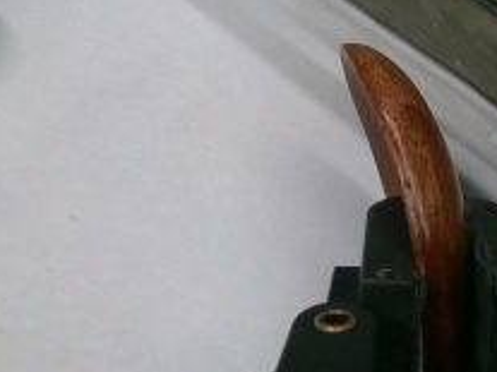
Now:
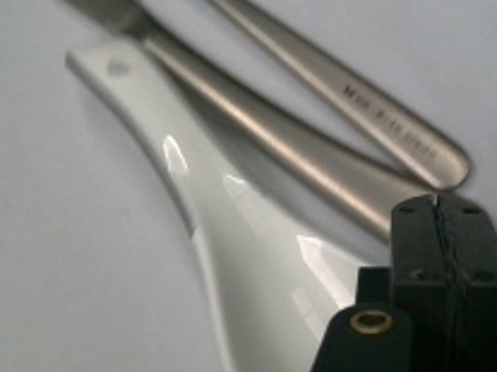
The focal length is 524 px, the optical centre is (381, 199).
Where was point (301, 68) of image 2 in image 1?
out of view
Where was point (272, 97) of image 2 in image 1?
out of view
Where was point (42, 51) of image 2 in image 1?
out of view
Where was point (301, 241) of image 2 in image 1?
out of view
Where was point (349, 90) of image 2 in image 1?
out of view
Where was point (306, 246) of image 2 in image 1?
out of view
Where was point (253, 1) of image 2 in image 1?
out of view
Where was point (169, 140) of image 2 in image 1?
out of view
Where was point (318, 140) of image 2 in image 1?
out of view
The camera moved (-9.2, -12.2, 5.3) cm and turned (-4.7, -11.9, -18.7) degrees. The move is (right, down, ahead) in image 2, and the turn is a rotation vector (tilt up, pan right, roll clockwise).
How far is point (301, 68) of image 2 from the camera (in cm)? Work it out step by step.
Same point in image 1: out of view, so can't triangulate
Depth ≈ 14.2 cm
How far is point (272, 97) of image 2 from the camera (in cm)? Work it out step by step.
Same point in image 1: out of view, so can't triangulate
Depth ≈ 14.0 cm
